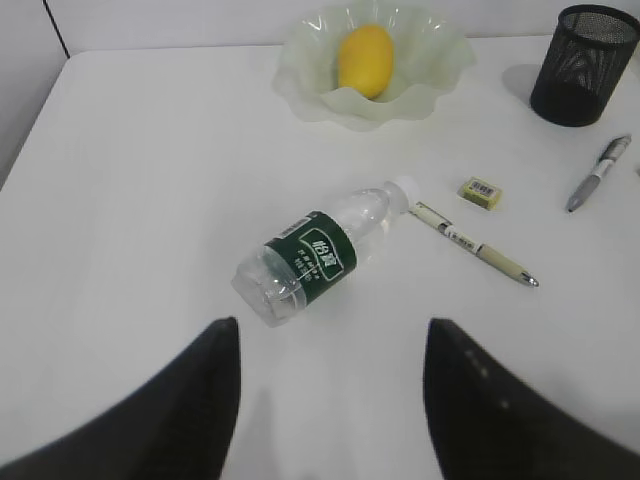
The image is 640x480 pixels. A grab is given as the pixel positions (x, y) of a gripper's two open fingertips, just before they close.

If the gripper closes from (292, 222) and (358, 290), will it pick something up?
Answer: Yes

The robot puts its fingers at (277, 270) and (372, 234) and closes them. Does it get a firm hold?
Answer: No

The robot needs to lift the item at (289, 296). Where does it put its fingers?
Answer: [[259, 244], [331, 308]]

